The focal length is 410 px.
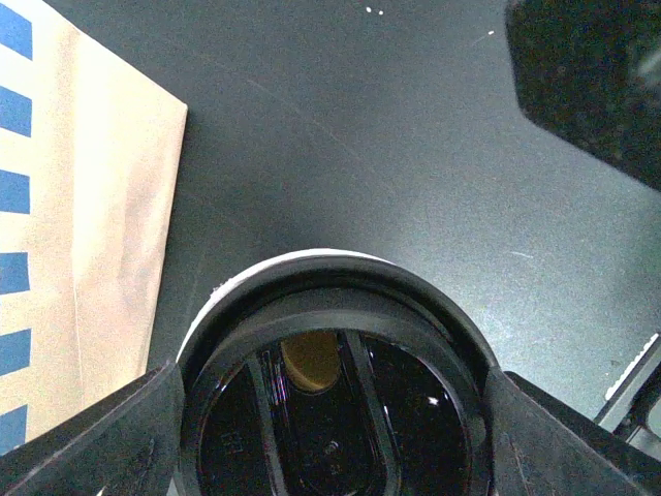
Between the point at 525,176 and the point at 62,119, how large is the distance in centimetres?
21.2

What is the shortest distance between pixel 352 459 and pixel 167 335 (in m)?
0.149

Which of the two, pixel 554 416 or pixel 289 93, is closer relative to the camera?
pixel 554 416

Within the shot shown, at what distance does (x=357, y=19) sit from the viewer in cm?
22.0

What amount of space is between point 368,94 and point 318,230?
79 mm

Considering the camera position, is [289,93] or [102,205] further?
[289,93]

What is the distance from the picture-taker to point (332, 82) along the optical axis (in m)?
0.220

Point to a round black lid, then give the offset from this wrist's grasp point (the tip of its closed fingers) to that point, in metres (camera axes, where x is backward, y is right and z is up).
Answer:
(310, 434), offset (-0.017, -0.007, -0.018)

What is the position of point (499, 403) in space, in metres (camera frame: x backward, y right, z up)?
(-0.086, 0.036, -0.033)

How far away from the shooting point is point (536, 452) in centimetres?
7.1

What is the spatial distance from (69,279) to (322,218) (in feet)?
0.397

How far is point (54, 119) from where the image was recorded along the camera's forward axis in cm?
13.3

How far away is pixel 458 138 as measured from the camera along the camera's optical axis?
0.714 feet

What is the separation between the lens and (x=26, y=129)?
0.121 metres

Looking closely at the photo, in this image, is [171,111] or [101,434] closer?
[101,434]

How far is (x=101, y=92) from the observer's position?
0.156 meters

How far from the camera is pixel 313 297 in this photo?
101 millimetres

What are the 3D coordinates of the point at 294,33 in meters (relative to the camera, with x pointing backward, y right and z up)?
(-0.221, -0.020, 0.119)
